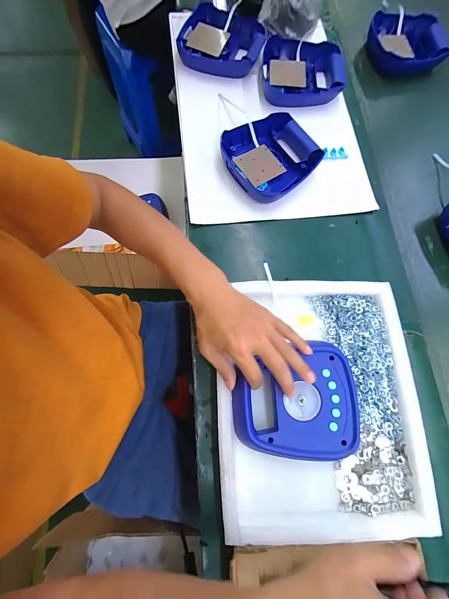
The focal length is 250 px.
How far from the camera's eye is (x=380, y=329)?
0.401 metres

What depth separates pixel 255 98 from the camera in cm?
57.1

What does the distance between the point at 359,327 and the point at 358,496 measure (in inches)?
9.46

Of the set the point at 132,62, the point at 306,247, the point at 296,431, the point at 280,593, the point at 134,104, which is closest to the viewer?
the point at 280,593

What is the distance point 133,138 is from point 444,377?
4.954ft

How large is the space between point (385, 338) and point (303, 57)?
2.108 feet

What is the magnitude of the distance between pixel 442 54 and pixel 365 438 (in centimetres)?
87.2

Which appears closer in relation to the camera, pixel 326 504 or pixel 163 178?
pixel 326 504

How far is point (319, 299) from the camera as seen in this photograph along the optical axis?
1.392 ft

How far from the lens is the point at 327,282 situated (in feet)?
1.364

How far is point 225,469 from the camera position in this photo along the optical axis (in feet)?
1.112

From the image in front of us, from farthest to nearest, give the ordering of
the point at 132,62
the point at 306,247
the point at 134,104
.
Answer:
1. the point at 134,104
2. the point at 132,62
3. the point at 306,247

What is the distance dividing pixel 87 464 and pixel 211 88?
0.821 meters

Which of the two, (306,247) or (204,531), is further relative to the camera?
(306,247)

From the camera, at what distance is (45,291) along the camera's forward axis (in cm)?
29.6

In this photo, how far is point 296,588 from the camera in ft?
0.772

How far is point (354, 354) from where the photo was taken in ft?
1.299

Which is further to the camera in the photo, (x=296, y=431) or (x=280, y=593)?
(x=296, y=431)

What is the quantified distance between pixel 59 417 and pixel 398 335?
53.0 cm

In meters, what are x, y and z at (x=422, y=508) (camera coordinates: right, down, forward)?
(0.273, 0.289, 0.343)

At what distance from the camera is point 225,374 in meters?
0.350

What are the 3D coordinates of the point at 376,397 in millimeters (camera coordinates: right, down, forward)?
(232, 150, 379)

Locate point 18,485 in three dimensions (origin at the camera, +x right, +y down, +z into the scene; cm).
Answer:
(-24.1, 21.7, 29.0)
